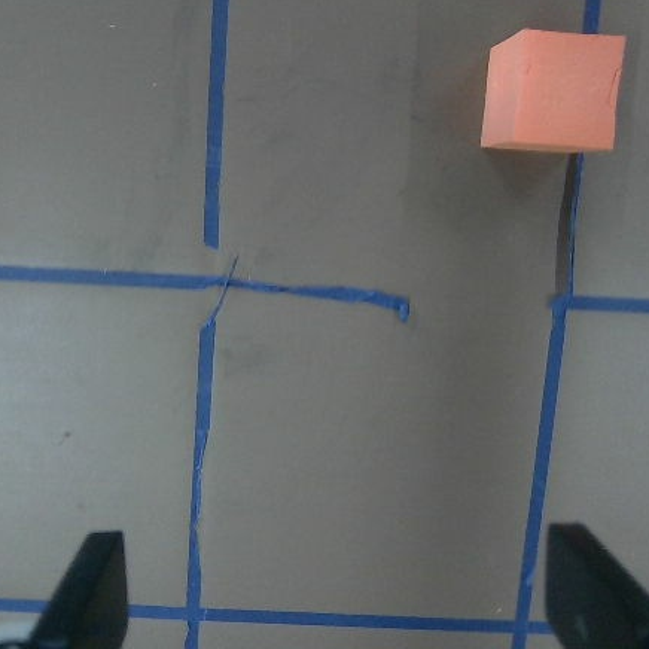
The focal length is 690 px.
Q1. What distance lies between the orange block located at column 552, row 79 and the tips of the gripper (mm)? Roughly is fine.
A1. Estimated at 323 mm.

